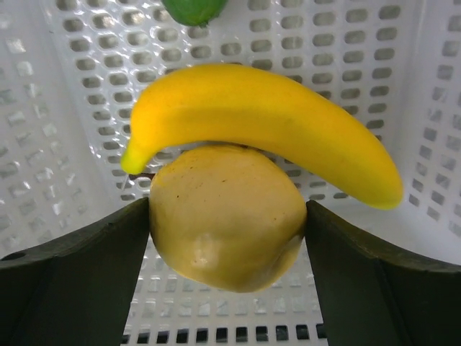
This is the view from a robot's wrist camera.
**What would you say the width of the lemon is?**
2.9 inches wide.

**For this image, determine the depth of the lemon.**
4.5 inches from the camera.

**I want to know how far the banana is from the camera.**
Around 4.9 inches.

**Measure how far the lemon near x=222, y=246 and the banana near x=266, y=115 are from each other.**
2.3 inches

